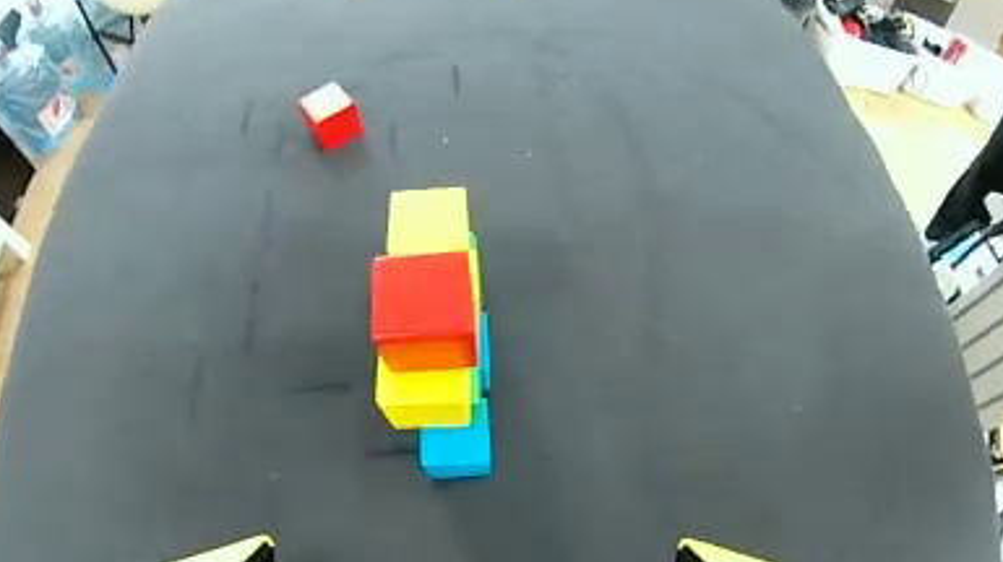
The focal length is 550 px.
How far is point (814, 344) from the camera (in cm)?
27.8
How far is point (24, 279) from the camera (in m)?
1.265
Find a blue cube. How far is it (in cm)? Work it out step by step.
Position in the image: (452, 451)
Edge pixels: (420, 439), (491, 439)
Apparent size = 491 - 420 = 71 px
Actual size ≈ 3.1 cm
Depth = focal length × actual size / apparent size = 550 × 3.1 / 71 = 24.0 cm
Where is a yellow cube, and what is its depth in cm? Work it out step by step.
Position in the image: (428, 217)
Edge pixels: (389, 221), (470, 221)
Apparent size = 470 - 389 = 81 px
Actual size ≈ 3.2 cm
Depth = focal length × actual size / apparent size = 550 × 3.2 / 81 = 21.7 cm
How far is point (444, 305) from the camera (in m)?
0.167
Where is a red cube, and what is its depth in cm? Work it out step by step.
Position in the image: (423, 290)
Edge pixels: (419, 256), (426, 367)
Apparent size = √((426 - 419)² + (367 - 256)²) = 111 px
Actual size ≈ 3.6 cm
Depth = focal length × actual size / apparent size = 550 × 3.6 / 111 = 17.8 cm
